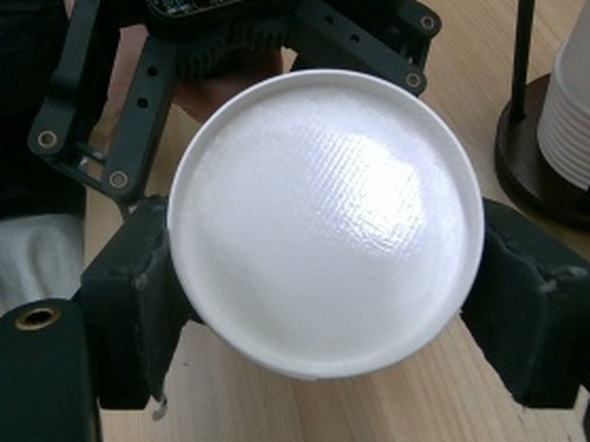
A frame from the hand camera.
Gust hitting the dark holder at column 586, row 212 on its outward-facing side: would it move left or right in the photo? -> left
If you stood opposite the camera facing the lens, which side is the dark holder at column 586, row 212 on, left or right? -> left
